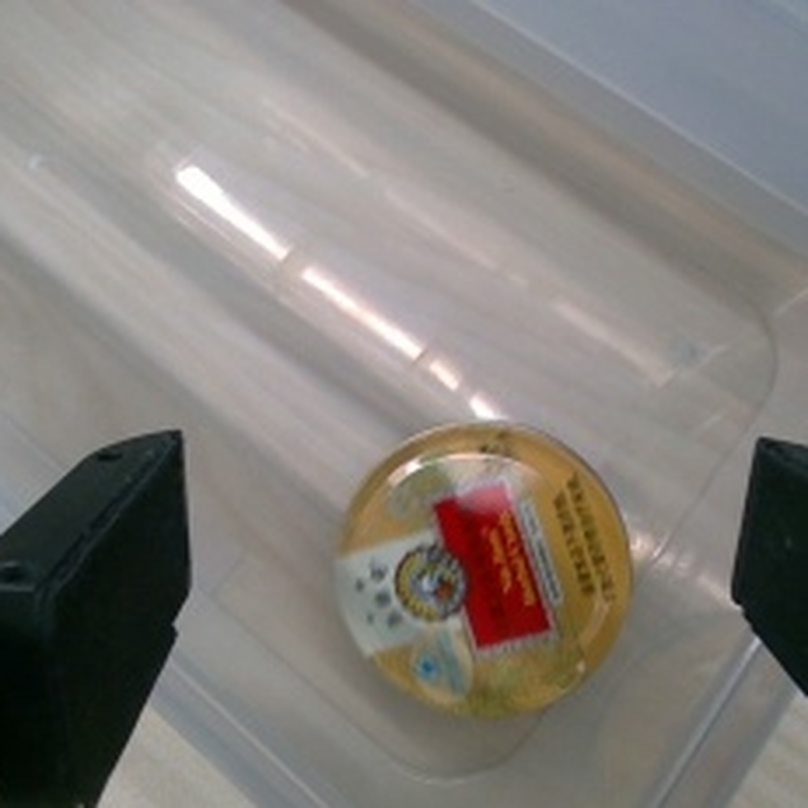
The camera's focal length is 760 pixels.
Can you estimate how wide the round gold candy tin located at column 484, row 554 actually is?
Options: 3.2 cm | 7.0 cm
7.0 cm
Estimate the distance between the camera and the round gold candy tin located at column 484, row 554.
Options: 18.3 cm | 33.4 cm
18.3 cm
